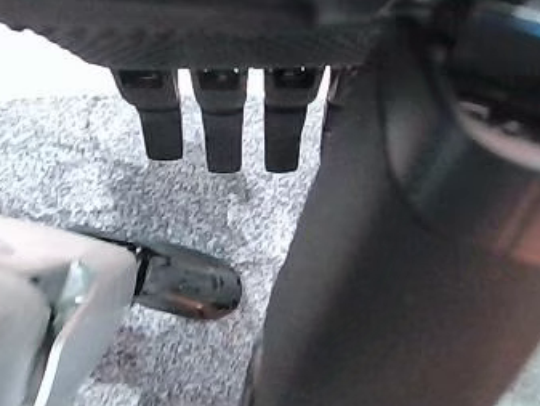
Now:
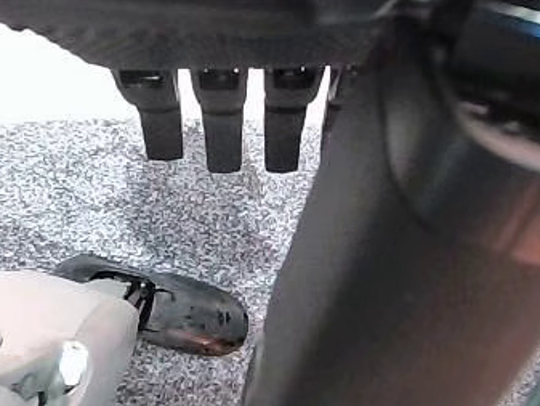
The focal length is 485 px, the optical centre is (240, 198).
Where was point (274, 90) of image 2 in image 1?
on the gripper
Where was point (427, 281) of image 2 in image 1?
on the gripper
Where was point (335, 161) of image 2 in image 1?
on the gripper
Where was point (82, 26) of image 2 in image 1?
on the gripper
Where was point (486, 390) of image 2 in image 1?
on the gripper
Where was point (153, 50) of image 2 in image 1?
on the gripper
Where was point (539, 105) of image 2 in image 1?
on the gripper
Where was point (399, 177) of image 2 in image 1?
on the gripper
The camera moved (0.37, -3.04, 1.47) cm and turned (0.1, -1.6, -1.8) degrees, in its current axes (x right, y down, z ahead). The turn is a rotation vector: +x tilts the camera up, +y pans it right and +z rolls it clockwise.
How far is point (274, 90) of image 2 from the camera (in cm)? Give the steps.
In image 1: it moves with the camera, so can't triangulate
Depth by eye ≈ 15.0 cm
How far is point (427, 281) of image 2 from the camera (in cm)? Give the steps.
In image 1: it moves with the camera, so can't triangulate
Depth by eye ≈ 5.8 cm
